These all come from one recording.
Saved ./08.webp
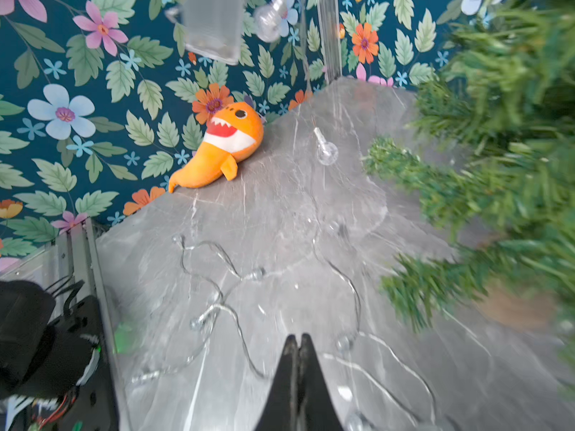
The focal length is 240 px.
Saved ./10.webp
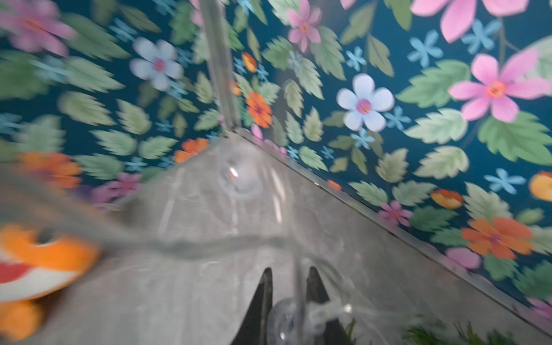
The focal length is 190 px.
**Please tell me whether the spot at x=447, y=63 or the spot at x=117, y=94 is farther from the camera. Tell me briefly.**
Probably the spot at x=117, y=94.

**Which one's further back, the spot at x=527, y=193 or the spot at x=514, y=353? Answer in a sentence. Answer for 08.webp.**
The spot at x=514, y=353 is the more distant one.

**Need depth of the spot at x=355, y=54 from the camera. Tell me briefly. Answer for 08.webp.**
65.2 centimetres, roughly.

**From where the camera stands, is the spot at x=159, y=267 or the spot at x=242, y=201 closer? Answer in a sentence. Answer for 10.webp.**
The spot at x=159, y=267 is in front.

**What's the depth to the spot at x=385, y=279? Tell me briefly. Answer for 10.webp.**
Looks like 31.9 centimetres.

